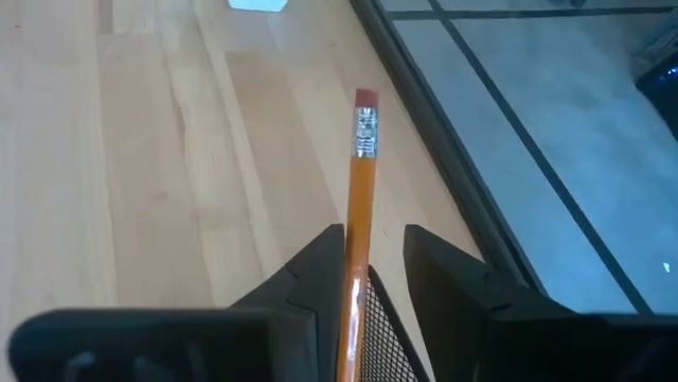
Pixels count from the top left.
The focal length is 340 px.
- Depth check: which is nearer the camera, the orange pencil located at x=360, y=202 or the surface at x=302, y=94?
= orange pencil located at x=360, y=202
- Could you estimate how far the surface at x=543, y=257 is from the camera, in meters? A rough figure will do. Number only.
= 1.31
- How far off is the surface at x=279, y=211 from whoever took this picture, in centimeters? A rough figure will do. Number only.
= 24
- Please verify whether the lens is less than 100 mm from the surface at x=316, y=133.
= no
